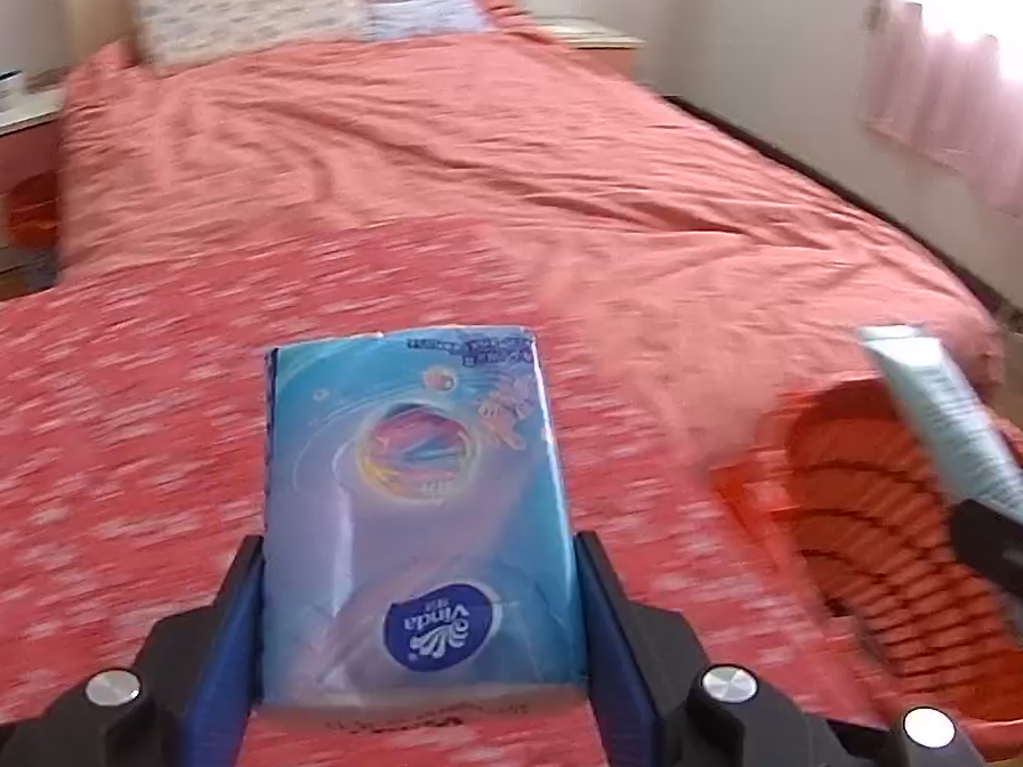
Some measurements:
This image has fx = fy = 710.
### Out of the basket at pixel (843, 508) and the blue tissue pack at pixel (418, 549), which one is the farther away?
the basket

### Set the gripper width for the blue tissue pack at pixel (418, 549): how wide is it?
49 mm

